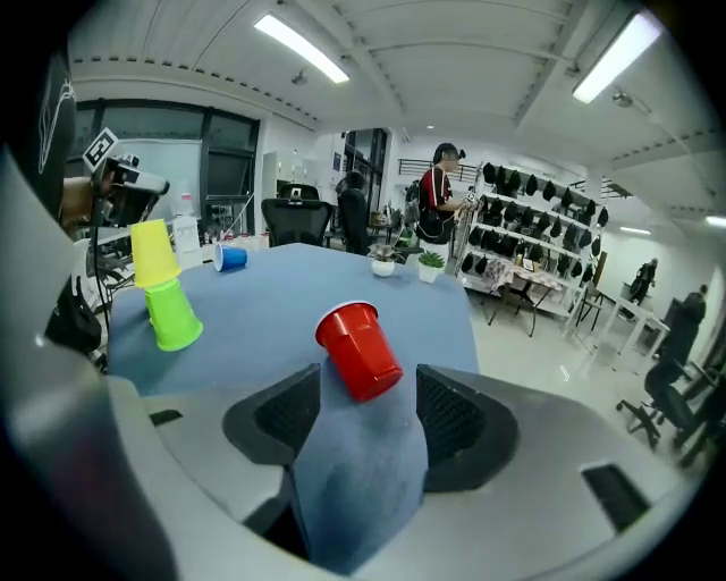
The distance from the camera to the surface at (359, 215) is 38.0 in.
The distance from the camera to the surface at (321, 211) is 47.6 in.
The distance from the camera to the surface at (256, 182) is 98.4 in.
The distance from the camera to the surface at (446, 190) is 51.7 in.
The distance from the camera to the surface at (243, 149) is 84.9 in.
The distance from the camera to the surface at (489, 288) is 78.5 in.
